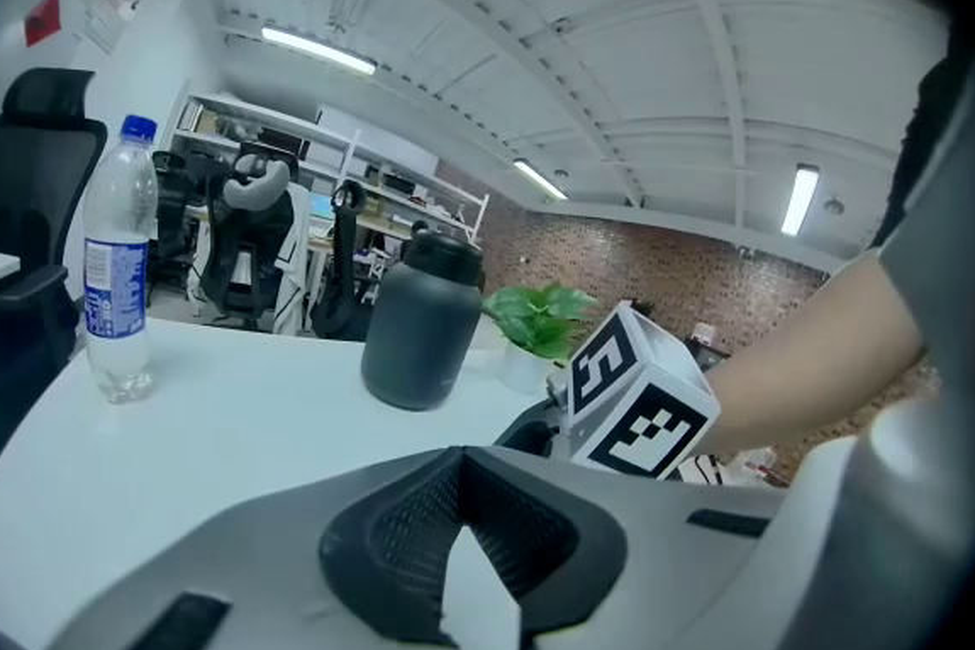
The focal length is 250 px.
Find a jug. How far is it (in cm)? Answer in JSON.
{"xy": [417, 333], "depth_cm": 28.6}
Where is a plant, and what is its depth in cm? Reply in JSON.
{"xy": [538, 319], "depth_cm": 45.6}
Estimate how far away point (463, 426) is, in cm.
31.6
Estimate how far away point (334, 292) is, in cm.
122.7
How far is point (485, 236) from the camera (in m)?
5.450
